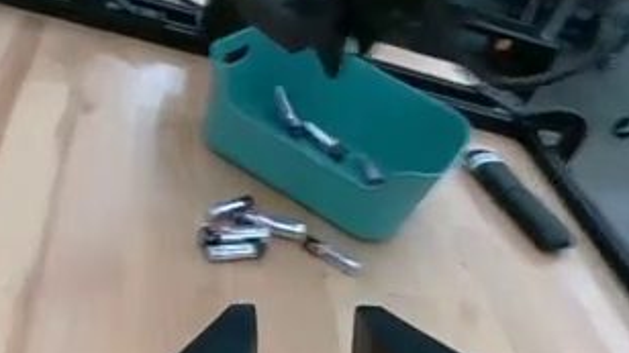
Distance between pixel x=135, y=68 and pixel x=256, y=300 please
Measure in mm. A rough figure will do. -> About 287 millimetres
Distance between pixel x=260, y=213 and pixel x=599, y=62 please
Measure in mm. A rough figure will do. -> About 4476 millimetres
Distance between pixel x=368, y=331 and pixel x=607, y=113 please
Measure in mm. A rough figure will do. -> About 4117 millimetres
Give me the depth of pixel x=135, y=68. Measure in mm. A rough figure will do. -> About 603 millimetres
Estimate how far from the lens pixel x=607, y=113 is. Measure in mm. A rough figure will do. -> About 3870 millimetres
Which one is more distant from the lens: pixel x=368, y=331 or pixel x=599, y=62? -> Pixel x=599, y=62
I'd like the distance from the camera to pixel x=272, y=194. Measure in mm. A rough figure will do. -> About 524 millimetres
